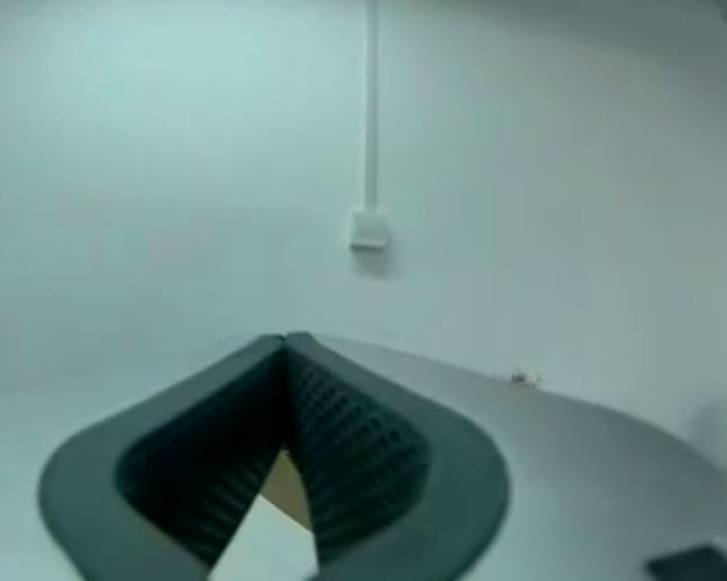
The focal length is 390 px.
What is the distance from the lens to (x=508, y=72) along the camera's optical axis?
3.714ft

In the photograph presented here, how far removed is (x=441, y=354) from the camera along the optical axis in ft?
3.655

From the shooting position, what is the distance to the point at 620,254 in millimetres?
1241

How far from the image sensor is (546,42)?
1.167 metres

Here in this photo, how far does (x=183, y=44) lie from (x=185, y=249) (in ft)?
2.077

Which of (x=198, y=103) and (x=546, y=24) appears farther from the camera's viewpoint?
(x=546, y=24)

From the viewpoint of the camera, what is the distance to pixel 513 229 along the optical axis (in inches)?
45.12

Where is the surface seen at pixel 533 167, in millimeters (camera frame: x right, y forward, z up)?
(544, 1158, 350)

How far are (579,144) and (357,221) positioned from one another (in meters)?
0.824

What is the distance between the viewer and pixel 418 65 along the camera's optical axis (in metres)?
1.064

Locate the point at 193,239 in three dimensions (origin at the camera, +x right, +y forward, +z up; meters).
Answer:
(-0.443, 0.956, 0.115)

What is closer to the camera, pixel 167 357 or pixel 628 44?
pixel 167 357

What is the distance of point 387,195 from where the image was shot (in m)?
1.061

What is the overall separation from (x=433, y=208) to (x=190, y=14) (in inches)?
38.29

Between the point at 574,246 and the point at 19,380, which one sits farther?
the point at 574,246

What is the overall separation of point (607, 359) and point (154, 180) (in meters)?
1.475

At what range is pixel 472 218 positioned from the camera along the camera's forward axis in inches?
43.97

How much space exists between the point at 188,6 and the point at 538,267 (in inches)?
53.95

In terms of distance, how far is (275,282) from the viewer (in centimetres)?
100.8

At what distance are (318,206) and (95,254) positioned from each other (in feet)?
2.066

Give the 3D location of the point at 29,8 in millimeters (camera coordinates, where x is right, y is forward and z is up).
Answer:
(-1152, 760, 881)
